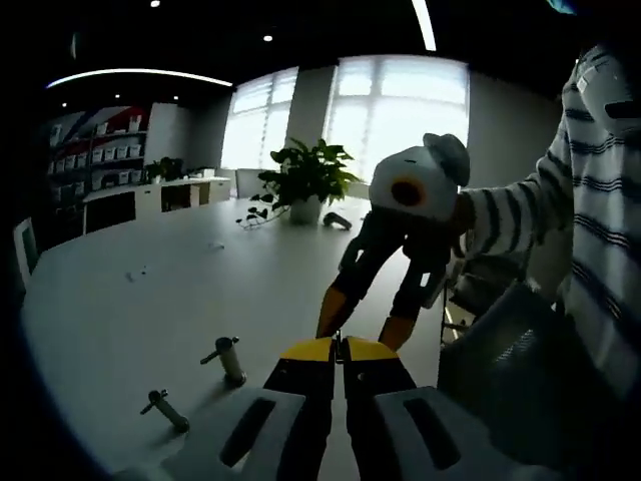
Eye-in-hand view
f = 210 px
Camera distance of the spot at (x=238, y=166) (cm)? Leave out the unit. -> 341
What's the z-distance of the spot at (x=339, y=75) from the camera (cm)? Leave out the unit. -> 220
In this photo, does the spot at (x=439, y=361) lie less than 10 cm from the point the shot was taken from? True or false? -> false
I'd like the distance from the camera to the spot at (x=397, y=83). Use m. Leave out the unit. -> 1.93
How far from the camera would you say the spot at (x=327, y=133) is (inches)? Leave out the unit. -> 98
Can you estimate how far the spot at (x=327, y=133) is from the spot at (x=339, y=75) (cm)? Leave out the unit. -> 91
